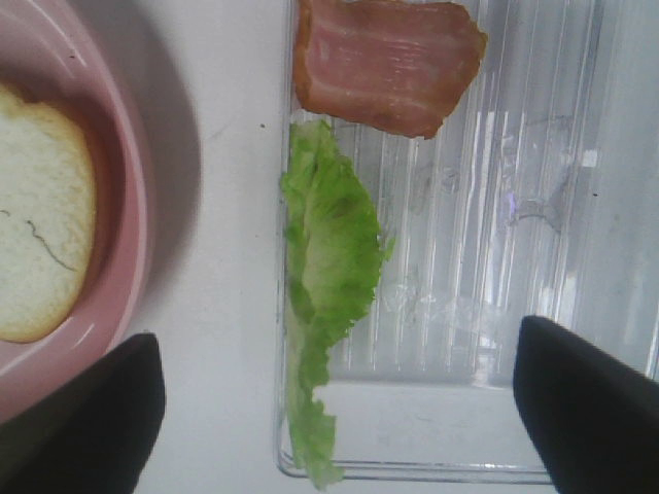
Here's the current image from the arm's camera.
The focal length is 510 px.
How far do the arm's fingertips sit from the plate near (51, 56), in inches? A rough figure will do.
Approximately 6 in
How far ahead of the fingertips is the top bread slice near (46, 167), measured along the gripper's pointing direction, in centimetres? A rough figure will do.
Approximately 8 cm
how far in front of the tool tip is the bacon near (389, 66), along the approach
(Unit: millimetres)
Approximately 102 mm
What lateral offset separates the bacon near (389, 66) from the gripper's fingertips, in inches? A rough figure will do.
Right by 1 in
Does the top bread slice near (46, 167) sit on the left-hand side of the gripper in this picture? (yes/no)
Yes
